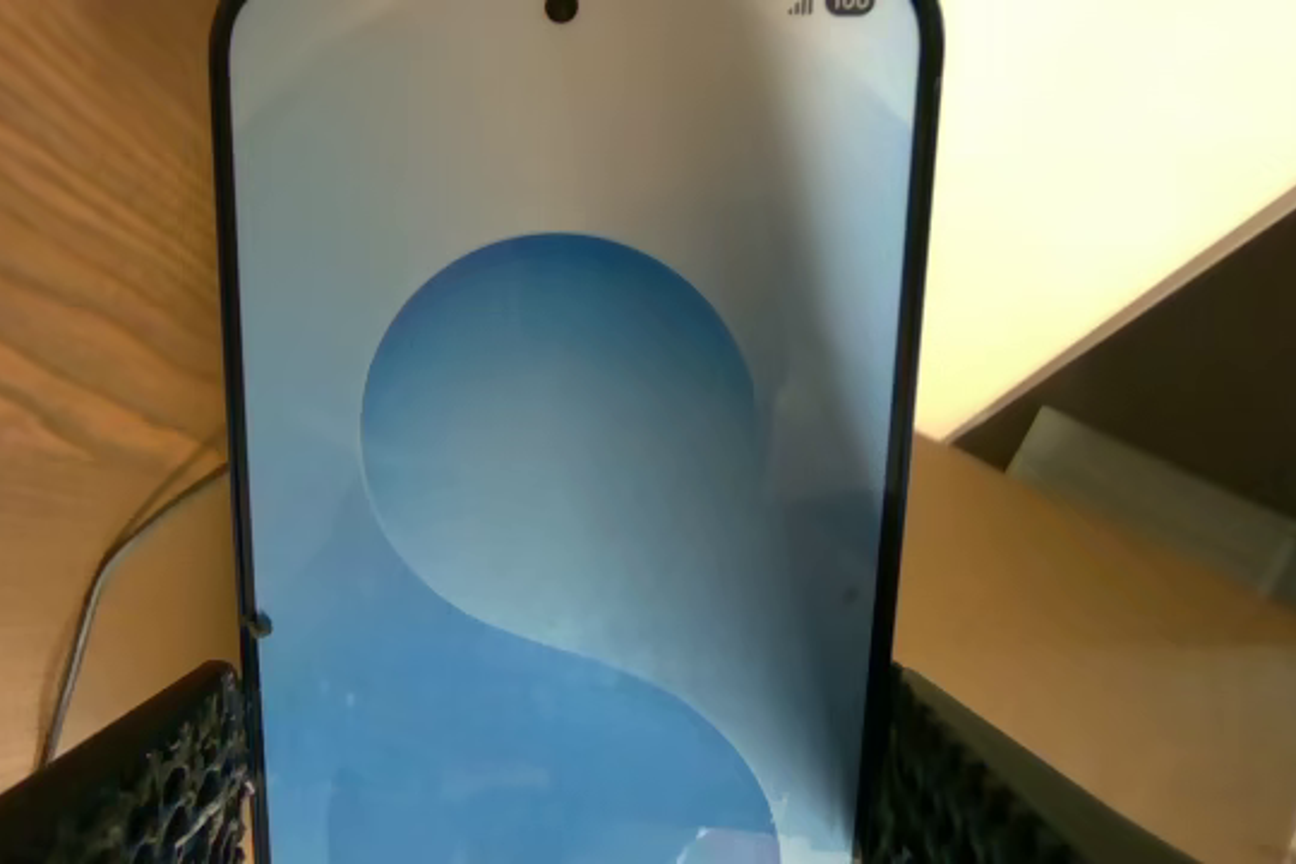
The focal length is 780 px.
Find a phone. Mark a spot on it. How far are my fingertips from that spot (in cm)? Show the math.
Where the fingertips would meet: pixel (559, 709), depth ≈ 9.5 cm
Phone: pixel (574, 200), depth ≈ 8.3 cm
Forward = object depth - fingertip depth = 8.3 - 9.5 = -1.2 cm
Right of the fingertips ≈ 0.2 cm
Down from the fingertips ≈ -5.8 cm
Total distance = sqrt(forward^2 + right^2 + down^2) = sqrt((-1.2)^2 + 0.2^2 + (-5.8)^2) = 5.9 cm
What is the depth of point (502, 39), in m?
0.080
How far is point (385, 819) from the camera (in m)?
0.097
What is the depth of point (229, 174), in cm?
8.4
